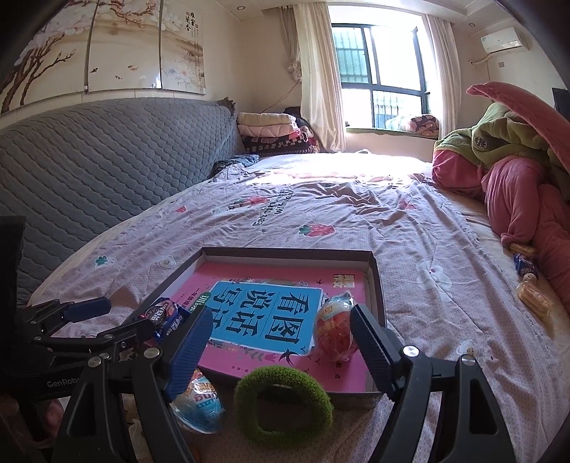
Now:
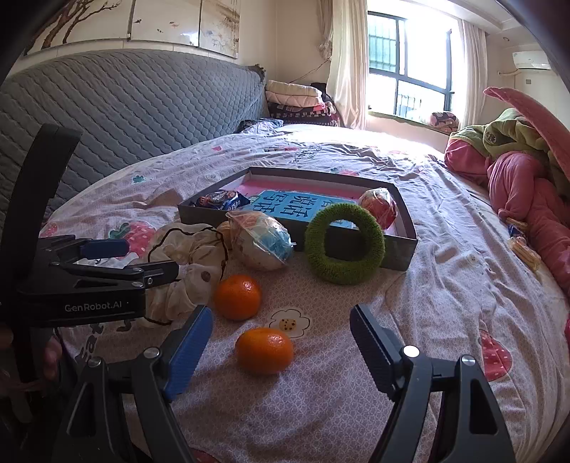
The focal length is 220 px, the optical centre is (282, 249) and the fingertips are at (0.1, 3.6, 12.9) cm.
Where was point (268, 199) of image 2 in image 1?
[218, 300]
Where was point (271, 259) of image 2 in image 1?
[196, 432]
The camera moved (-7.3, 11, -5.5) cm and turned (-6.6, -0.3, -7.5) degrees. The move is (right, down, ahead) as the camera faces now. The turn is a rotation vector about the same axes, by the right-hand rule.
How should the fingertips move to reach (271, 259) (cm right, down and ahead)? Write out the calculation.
In image 1: (196, 432)
Lens distortion: too large to triangulate
Depth ≈ 18.6 cm
Right of the camera = (x - centre x) * depth / focal length = (271 - 282) * 18.6 / 220 = -0.9 cm
Down from the camera = (y - centre y) * depth / focal length = (259 - 249) * 18.6 / 220 = 0.8 cm
Offset = (right, down, depth) - fingertips = (-0.9, 0.8, 18.6) - (0.1, 3.6, 12.9) = (-1.0, -2.8, 5.7) cm
If I closed now, would that point be between the fingertips? no
